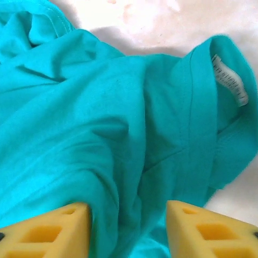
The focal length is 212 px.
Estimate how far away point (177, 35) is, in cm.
19.3
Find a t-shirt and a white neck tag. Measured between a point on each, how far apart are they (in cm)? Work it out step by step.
T-shirt: pixel (90, 118), depth: about 14.0 cm
White neck tag: pixel (230, 78), depth: about 14.9 cm
Offset in the image plane: about 10.1 cm
Depth offset = 14.9 - 14.0 = 0.9 cm
Distance = sqrt(offset in the image plane^2 + depth offset^2) = sqrt(10.1^2 + 0.9^2) = 10.1 cm
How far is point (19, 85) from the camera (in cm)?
19.9
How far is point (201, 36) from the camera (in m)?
0.186
